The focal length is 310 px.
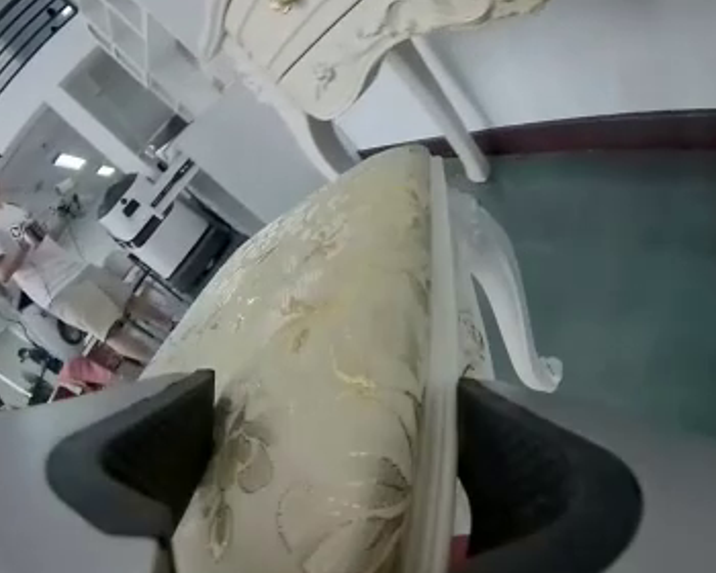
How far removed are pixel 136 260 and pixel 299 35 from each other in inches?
113.13

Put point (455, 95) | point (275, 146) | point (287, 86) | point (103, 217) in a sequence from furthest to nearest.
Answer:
point (103, 217) > point (275, 146) > point (455, 95) > point (287, 86)

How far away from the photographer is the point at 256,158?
1196mm

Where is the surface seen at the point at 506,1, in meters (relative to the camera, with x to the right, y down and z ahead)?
(0.121, -0.213, 0.166)

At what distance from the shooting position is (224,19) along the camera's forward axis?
12.41 inches

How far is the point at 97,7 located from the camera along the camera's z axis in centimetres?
97.6

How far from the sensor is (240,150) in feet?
3.764

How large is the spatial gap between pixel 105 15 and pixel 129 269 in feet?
7.256

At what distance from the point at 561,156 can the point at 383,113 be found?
2.231 feet

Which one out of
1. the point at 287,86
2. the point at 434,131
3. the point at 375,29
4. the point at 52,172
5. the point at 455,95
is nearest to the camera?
the point at 375,29

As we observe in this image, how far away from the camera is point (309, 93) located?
0.386m

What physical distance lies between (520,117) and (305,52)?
698mm

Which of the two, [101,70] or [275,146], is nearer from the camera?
[275,146]

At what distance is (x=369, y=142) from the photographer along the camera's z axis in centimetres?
134.4

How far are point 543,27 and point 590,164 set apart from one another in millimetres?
364

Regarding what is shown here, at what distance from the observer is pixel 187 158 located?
41.97 inches

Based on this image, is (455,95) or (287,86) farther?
(455,95)

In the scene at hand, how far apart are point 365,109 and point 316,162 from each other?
72.7 cm

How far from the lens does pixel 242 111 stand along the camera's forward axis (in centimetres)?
110.9

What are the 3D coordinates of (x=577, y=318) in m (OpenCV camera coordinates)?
(0.451, 0.079, 0.580)

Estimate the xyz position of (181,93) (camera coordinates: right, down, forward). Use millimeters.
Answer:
(-1087, -1152, 1480)

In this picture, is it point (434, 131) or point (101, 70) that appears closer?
point (434, 131)

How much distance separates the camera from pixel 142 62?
129.0 cm
